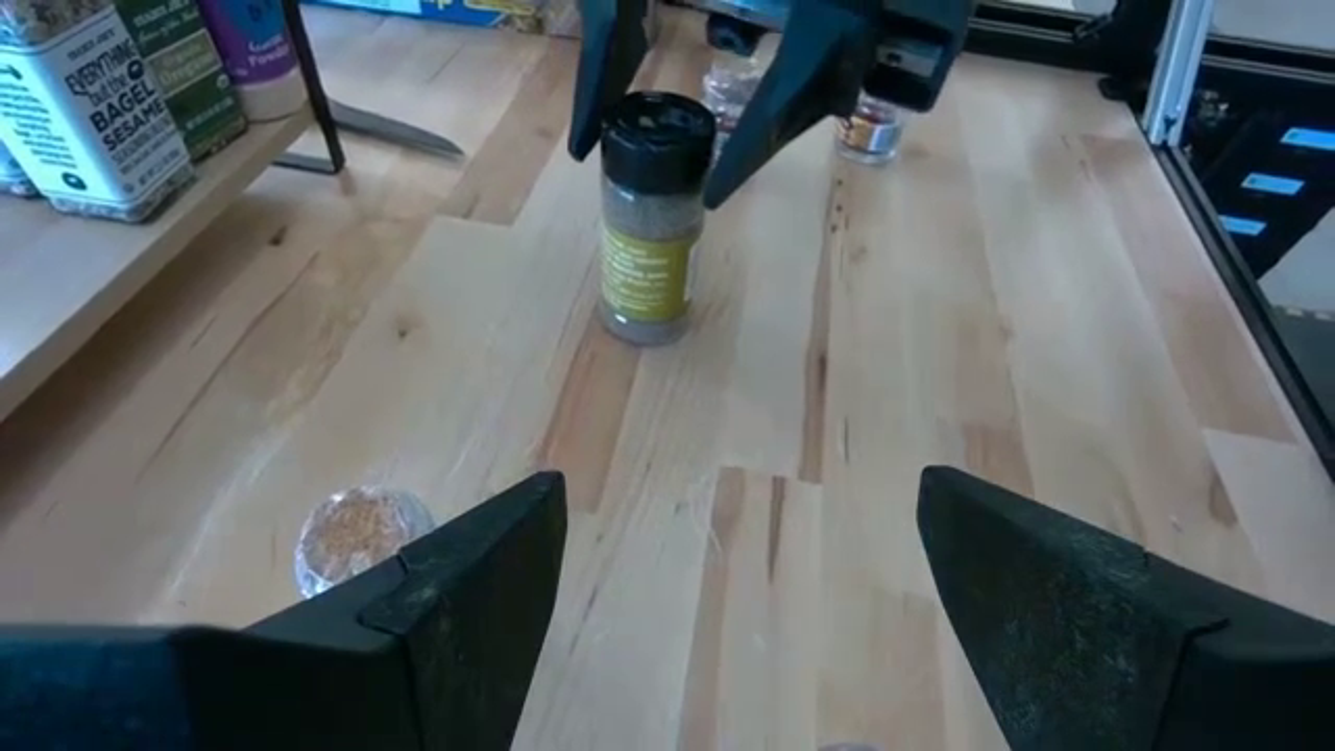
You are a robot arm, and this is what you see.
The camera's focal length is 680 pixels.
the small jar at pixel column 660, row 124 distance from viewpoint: 0.25 metres
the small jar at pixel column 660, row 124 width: 0.04 metres
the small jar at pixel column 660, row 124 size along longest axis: 0.11 metres
